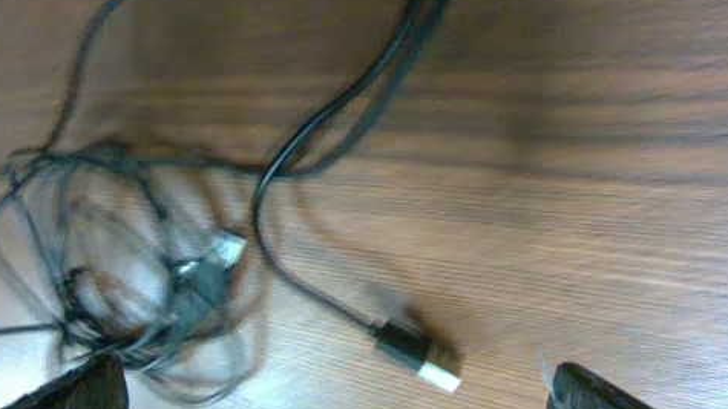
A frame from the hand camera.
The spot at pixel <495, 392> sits 6.5 inches from the camera.
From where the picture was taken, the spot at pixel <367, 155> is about 6.6 inches away.
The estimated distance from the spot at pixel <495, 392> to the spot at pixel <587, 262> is 2.2 inches.
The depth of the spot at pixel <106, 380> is 3.3 inches.
